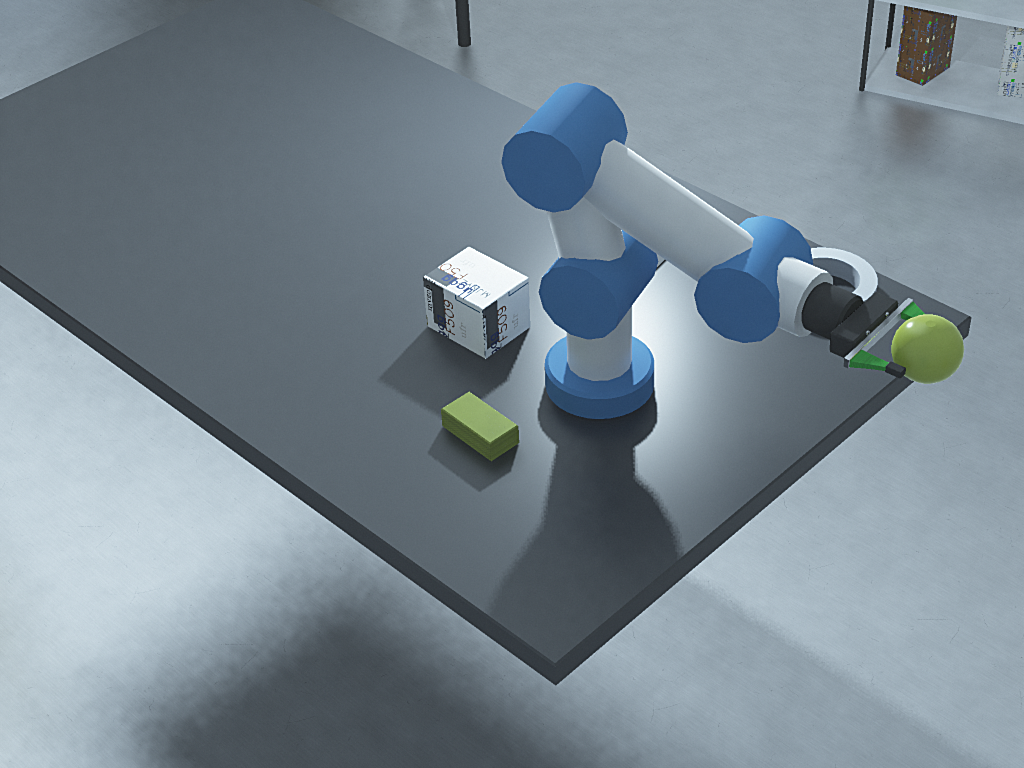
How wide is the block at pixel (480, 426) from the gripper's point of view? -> ~0.05 m
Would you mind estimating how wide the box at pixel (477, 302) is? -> ~0.12 m
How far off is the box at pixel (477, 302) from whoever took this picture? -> ~1.79 m
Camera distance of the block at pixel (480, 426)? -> ~1.71 m
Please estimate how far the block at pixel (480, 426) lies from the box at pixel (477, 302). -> ~0.16 m
